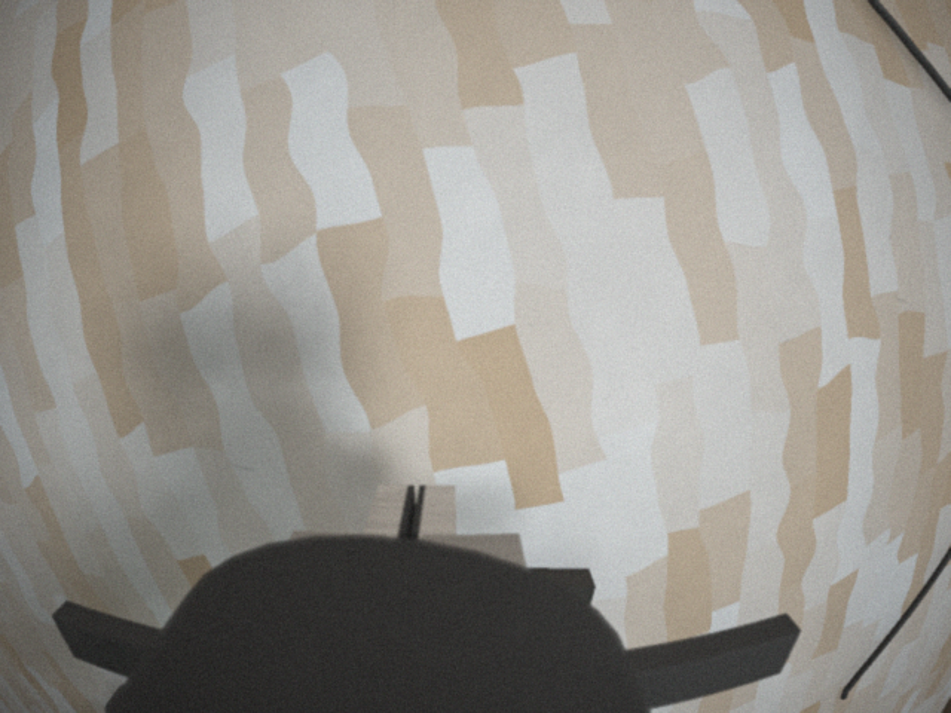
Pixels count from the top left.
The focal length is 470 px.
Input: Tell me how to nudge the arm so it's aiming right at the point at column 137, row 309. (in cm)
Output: left by 10.9; up by 4.8
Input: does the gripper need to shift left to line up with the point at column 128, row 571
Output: yes
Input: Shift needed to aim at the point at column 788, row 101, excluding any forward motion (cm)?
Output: right by 12.8; up by 12.5
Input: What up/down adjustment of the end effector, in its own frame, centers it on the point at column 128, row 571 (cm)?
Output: down by 7.2
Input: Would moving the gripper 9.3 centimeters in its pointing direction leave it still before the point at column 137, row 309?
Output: no
